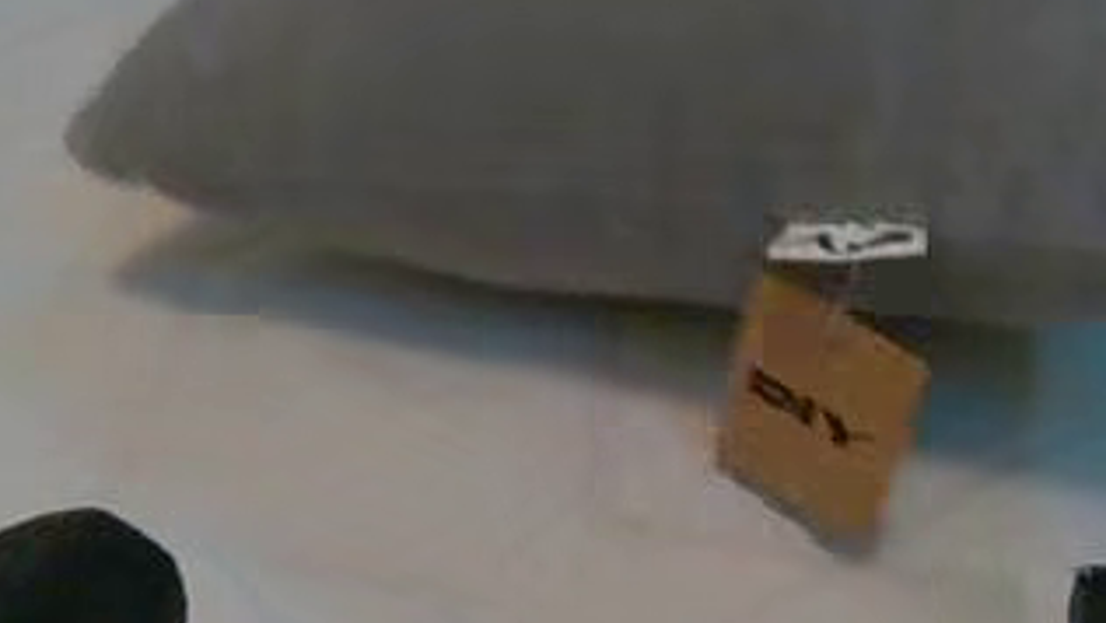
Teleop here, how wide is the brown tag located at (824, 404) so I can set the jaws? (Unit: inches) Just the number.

1.5

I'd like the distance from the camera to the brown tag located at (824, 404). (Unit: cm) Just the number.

28.9

